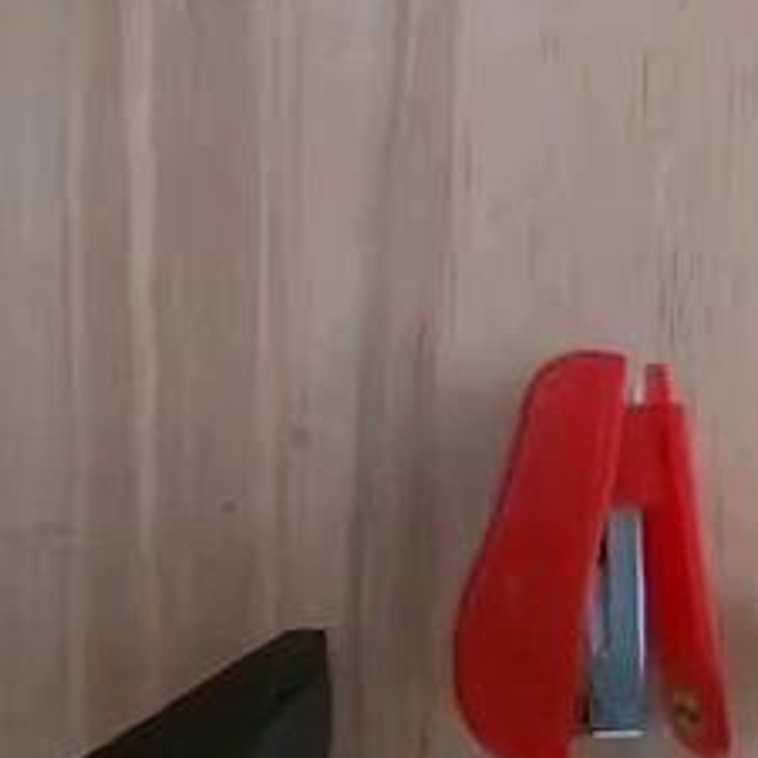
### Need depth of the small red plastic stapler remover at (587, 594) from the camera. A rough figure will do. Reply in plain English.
In camera coordinates, the small red plastic stapler remover at (587, 594) has a depth of 10 cm.

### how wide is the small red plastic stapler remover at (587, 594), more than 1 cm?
Yes.

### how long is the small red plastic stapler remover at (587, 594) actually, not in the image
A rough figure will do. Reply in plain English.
The maximum extent of the small red plastic stapler remover at (587, 594) is roughly 4 cm.

